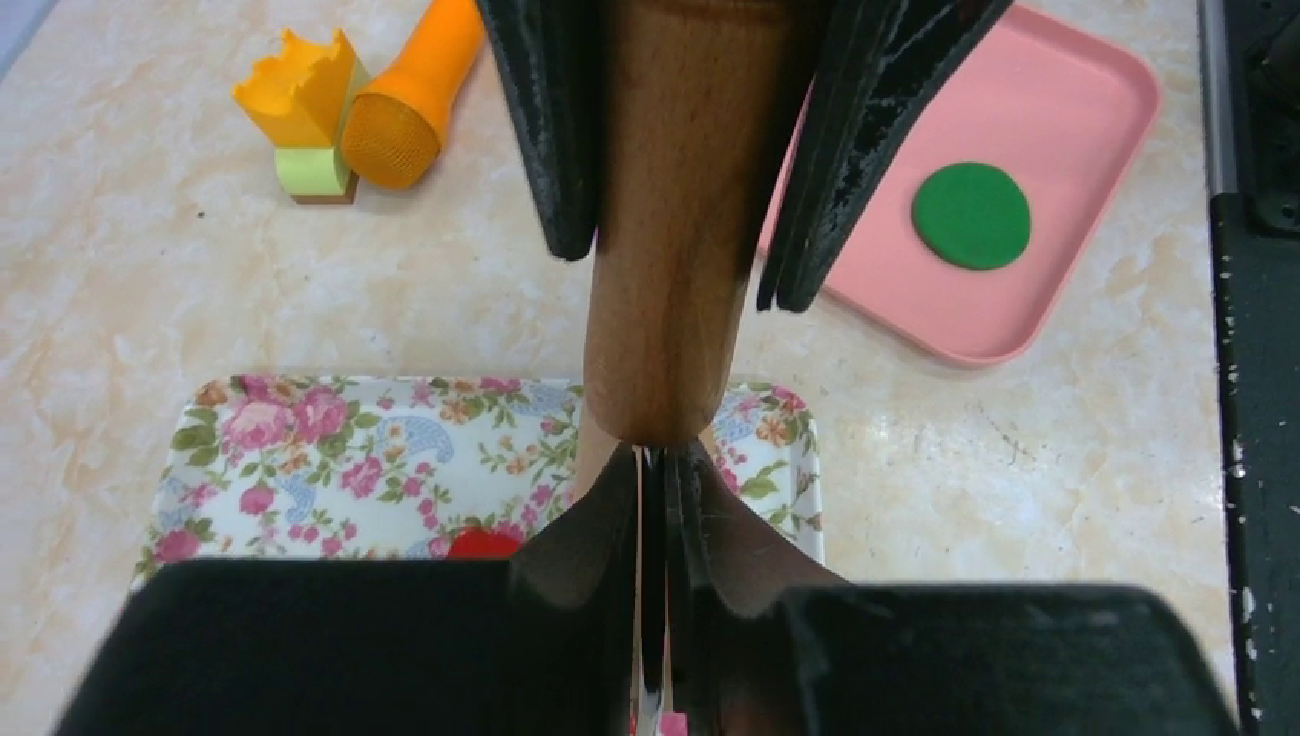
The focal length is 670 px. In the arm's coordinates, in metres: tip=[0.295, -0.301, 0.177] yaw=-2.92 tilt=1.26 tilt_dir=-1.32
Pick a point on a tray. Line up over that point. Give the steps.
Tray: pixel (1044, 108)
Going straight down, the gripper lands at: (660, 454)
Offset right in the image ~ 0.200 m
Offset up in the image ~ 0.236 m
Image right, in the arm's axes = (cos(yaw), sin(yaw)) = (cos(-2.92), sin(-2.92)) = (-0.976, -0.220)
Image up, in the arm's axes = (-sin(yaw), cos(yaw)) = (0.220, -0.976)
Move = offset right * image right + offset up * image up = 0.200 * (-0.976, -0.220) + 0.236 * (0.220, -0.976) = (-0.143, -0.274) m
Goal = tip + move = (0.295, -0.301) + (-0.143, -0.274) = (0.152, -0.575) m
Distance to move = sqrt((-0.143)**2 + (-0.274)**2) = 0.309 m
Already lined up (within 0.02 m)? 0.309 >= 0.02, so no
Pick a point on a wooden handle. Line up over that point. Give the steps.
Wooden handle: pixel (710, 57)
Going straight down, the gripper lands at: (660, 454)
Offset right in the image ~ 0.013 m
Offset up in the image ~ 0.019 m
Image right, in the arm's axes = (cos(yaw), sin(yaw)) = (cos(-2.92), sin(-2.92)) = (-0.976, -0.220)
Image up, in the arm's axes = (-sin(yaw), cos(yaw)) = (0.220, -0.976)
Move = offset right * image right + offset up * image up = 0.013 * (-0.976, -0.220) + 0.019 * (0.220, -0.976) = (-0.009, -0.021) m
Goal = tip + move = (0.295, -0.301) + (-0.009, -0.021) = (0.286, -0.322) m
Distance to move = sqrt((-0.009)**2 + (-0.021)**2) = 0.023 m
Already lined up (within 0.02 m)? 0.023 >= 0.02, so no
